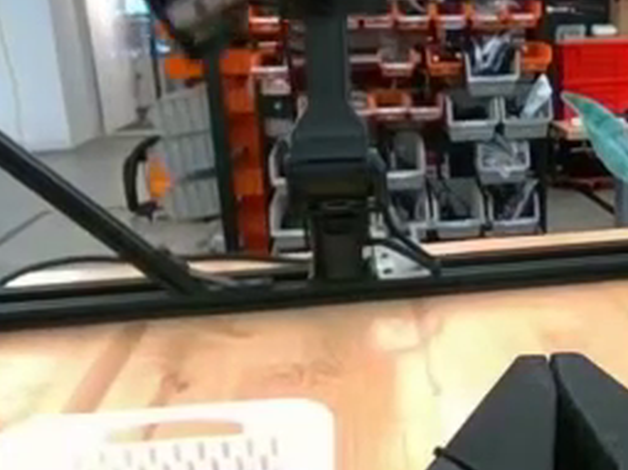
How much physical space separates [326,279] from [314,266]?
25 millimetres

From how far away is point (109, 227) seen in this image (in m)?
0.709

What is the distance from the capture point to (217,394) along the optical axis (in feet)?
1.851

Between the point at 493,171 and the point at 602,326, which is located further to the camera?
the point at 493,171

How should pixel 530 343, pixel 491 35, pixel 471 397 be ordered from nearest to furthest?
pixel 471 397, pixel 530 343, pixel 491 35

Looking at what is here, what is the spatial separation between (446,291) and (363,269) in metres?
0.081

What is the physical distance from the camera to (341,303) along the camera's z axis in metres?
0.719

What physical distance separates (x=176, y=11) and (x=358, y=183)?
33.6 centimetres

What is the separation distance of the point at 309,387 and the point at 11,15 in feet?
16.711

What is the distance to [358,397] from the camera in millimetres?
539

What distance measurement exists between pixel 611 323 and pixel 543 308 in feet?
0.214

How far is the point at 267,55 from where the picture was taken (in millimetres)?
2374

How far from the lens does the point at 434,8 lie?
2175 mm

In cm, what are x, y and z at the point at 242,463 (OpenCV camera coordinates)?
(-3.0, 10.3, 36.5)

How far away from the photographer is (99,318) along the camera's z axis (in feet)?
2.364

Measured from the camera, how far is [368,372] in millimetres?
576

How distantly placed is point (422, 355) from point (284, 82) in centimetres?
186.2

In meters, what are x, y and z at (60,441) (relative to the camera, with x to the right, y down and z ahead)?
(-0.109, 0.092, 0.375)

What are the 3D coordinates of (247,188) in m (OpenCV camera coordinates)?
(-0.181, -0.138, 2.432)

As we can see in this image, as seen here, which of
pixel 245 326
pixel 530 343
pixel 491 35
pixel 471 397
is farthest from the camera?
pixel 491 35

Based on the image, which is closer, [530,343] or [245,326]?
[530,343]

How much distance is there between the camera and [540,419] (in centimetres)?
7.8
